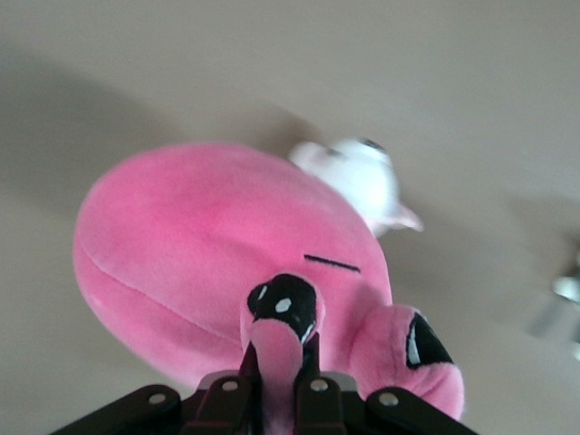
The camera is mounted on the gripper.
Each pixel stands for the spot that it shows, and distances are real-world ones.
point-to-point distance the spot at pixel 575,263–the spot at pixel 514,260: 15.4 centimetres.
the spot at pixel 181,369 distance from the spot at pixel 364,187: 27.8 centimetres.
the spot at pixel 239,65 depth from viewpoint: 49.8 centimetres.
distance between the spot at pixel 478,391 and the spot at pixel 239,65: 78.4 centimetres.
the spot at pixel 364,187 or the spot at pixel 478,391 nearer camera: The spot at pixel 364,187.
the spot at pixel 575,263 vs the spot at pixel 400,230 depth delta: 12.9 centimetres.
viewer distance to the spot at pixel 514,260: 72.6 centimetres.
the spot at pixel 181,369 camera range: 17.9 centimetres.
